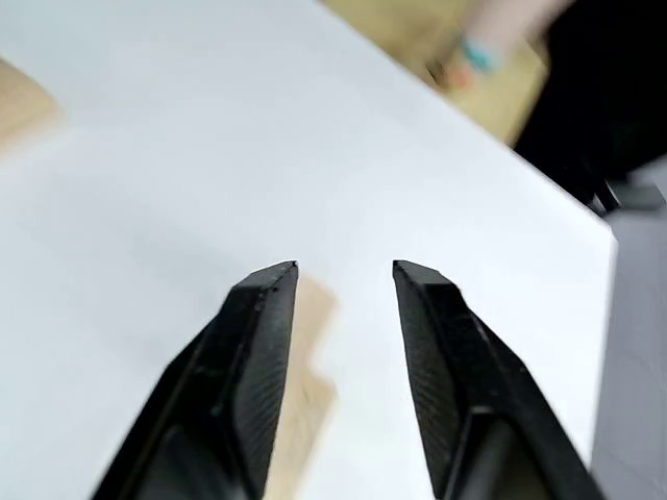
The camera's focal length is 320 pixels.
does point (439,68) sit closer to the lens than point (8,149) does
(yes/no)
no

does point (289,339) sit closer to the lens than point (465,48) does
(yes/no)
yes

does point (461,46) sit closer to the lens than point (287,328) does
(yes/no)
no

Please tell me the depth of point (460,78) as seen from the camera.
0.377 metres

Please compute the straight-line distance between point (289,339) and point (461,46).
0.402 metres

